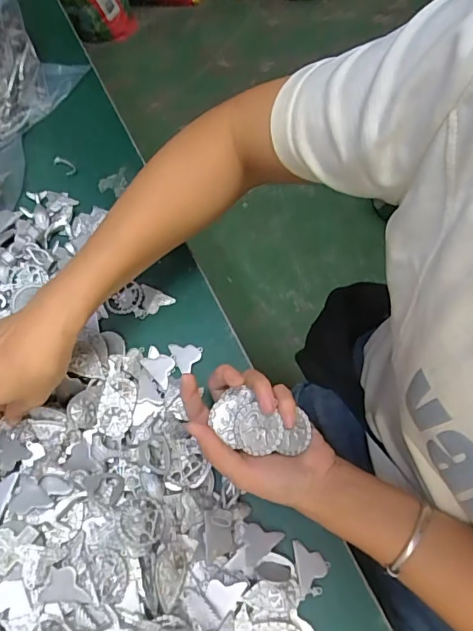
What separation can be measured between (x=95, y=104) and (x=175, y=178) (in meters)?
0.246

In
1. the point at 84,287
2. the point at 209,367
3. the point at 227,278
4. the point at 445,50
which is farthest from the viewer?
the point at 227,278

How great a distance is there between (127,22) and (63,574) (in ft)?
5.672

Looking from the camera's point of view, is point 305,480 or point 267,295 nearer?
point 305,480

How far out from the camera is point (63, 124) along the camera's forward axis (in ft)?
1.673

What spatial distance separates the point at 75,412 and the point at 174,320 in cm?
11.6

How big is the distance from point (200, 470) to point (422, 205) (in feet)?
0.811

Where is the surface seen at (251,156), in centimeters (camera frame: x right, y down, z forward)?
(1.2, -12.0, 35.4)

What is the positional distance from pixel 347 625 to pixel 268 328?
849mm

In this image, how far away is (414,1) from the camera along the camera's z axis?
163.8 centimetres

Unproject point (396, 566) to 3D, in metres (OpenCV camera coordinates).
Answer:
(0.112, 0.176, 0.330)

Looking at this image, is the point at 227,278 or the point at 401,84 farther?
the point at 227,278

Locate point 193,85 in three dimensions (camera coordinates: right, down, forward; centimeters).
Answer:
(-13.4, -71.5, 146.2)

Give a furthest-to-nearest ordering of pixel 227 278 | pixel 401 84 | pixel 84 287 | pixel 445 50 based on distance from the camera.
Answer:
pixel 227 278
pixel 84 287
pixel 401 84
pixel 445 50

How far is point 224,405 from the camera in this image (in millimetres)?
348

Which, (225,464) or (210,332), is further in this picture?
(210,332)

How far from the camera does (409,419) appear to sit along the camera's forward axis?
31.2cm

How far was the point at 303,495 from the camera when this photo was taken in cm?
33.9

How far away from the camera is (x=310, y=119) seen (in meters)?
0.297

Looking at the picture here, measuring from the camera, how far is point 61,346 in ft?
1.025

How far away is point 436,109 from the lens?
0.767 feet

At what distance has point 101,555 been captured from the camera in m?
0.330

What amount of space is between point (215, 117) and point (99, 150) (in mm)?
196
